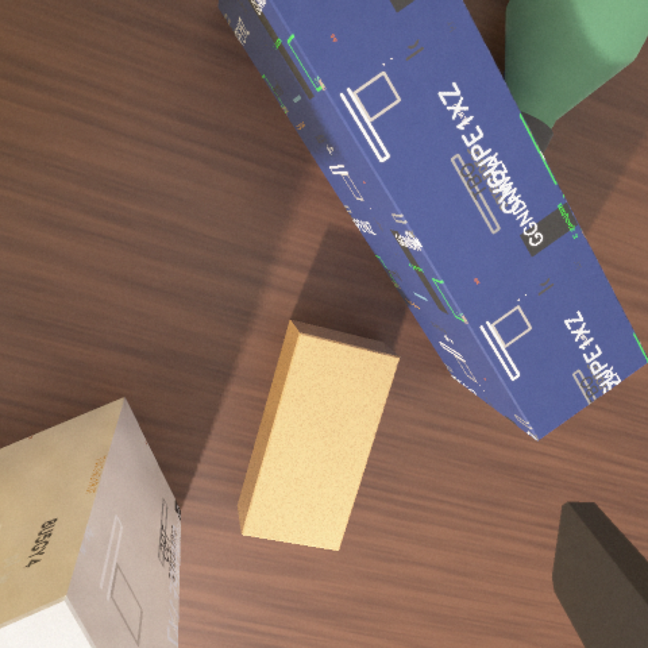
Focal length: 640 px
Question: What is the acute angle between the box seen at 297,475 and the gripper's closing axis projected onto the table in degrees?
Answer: 75

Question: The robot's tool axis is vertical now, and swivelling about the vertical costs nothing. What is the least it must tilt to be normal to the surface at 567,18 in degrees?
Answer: 40

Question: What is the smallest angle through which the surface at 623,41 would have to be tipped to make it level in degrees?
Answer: 35

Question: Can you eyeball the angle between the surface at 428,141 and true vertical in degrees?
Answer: 90

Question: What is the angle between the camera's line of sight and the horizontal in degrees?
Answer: 73

